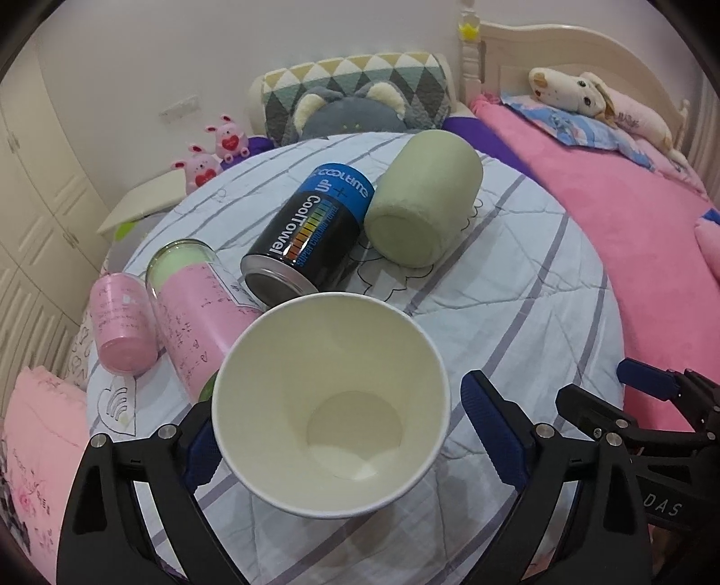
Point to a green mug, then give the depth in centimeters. (423, 203), 16 cm
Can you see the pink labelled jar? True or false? True
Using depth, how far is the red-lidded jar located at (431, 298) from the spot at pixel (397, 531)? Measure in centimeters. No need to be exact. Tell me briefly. The camera can't see the red-lidded jar from here.
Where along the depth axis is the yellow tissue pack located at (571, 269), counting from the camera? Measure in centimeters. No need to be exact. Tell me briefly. No yellow tissue pack in view, so I can't say.
